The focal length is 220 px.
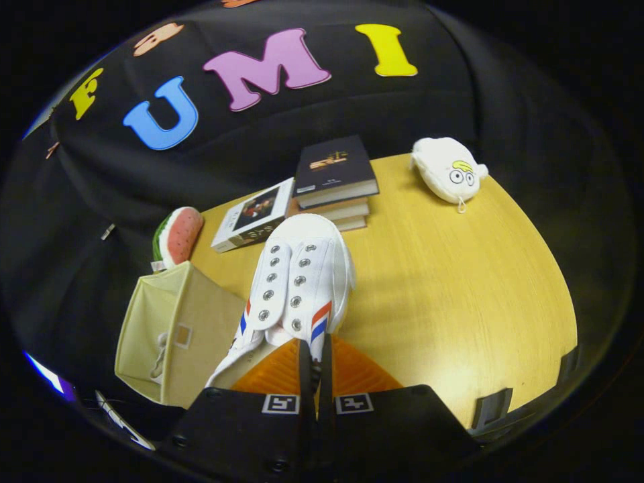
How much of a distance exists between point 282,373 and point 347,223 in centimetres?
40.0

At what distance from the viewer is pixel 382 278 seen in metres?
0.368

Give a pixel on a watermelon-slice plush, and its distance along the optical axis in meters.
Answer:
[178, 235], 0.565 meters

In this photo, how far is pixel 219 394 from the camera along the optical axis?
58 mm

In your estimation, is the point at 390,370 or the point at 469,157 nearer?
the point at 390,370

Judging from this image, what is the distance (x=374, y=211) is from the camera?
491mm

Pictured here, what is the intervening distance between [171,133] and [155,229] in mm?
520

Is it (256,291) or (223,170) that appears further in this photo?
(223,170)

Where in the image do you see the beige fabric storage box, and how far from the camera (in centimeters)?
[174, 332], 22.5 centimeters

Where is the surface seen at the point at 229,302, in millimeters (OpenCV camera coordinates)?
(-168, 127, 361)

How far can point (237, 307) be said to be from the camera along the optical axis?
1.239ft

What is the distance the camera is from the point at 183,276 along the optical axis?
1.014 feet

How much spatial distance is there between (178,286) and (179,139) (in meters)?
0.648

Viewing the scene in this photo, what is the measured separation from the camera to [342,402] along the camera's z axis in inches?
2.35

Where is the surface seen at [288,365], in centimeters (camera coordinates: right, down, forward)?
(-1.7, 7.3, 9.6)

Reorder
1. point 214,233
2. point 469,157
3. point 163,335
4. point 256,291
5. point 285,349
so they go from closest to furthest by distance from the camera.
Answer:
point 285,349 < point 256,291 < point 163,335 < point 469,157 < point 214,233

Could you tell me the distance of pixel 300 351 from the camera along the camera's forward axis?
0.363 feet

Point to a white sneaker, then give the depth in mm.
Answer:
(298, 282), 157 mm

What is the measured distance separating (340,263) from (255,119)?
27.19 inches

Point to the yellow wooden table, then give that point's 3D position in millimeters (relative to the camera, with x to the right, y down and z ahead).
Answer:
(459, 294), at (221, 95, 294)

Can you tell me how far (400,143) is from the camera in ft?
2.246
